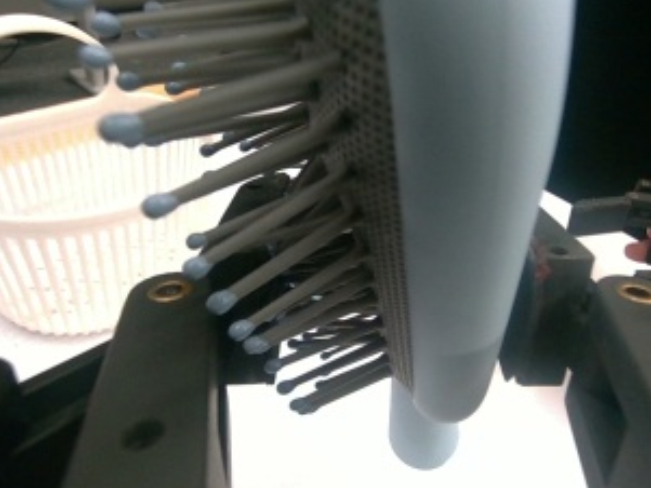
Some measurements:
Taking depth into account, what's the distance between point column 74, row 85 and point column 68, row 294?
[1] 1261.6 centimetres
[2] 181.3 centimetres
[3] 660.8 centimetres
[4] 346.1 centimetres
2
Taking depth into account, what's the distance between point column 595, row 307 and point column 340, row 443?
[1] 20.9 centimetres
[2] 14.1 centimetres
1
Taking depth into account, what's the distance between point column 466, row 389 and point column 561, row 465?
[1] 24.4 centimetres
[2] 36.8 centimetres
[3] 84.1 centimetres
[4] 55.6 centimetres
1
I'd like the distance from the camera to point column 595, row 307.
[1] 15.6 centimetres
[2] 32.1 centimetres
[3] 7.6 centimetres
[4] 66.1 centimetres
3
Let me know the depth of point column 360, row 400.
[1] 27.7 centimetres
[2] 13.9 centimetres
1
